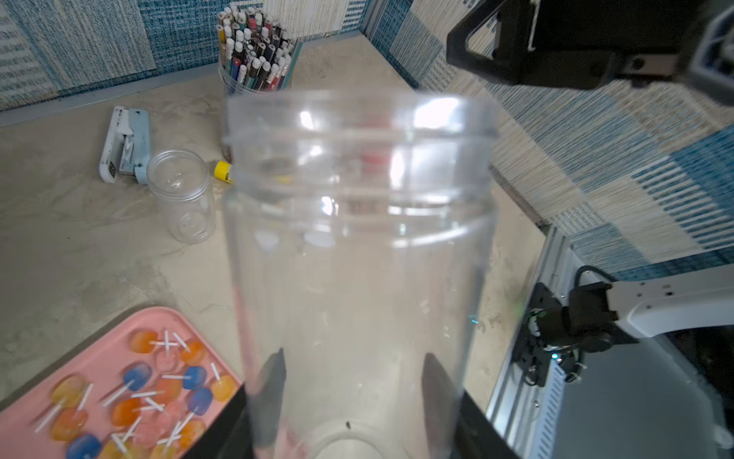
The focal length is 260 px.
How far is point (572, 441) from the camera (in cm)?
43.4
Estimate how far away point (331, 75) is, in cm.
57.0
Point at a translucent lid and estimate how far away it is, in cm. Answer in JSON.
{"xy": [177, 168], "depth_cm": 25.0}
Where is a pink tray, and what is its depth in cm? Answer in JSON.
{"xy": [100, 362], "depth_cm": 25.3}
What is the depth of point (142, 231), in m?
0.314
